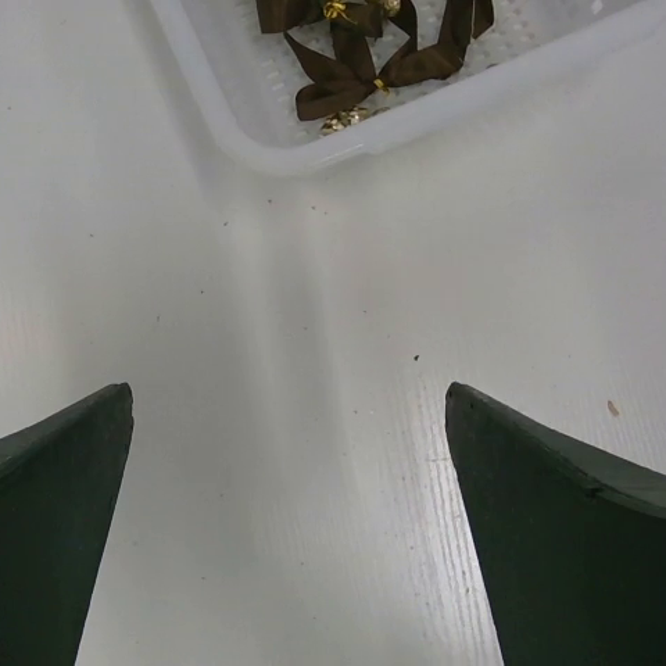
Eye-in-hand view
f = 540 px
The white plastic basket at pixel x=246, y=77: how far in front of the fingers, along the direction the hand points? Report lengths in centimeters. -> 27.9 cm.
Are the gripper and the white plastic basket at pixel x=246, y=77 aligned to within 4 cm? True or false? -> False.
